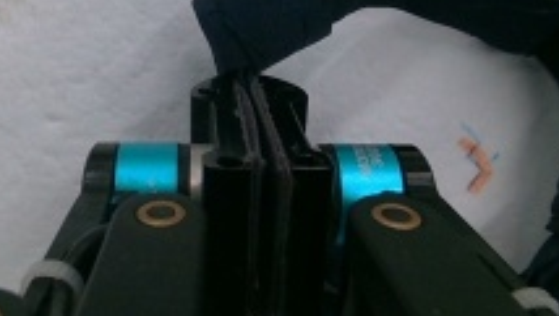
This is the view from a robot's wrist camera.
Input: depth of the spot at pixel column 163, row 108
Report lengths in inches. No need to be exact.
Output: about 5 inches
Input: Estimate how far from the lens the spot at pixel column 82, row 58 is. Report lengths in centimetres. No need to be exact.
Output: about 12 centimetres
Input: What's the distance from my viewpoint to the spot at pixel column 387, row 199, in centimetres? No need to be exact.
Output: about 8 centimetres
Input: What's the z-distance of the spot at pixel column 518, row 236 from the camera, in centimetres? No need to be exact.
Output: about 13 centimetres
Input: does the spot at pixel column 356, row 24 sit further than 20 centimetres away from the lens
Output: no
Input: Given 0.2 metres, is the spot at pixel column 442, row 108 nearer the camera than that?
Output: yes
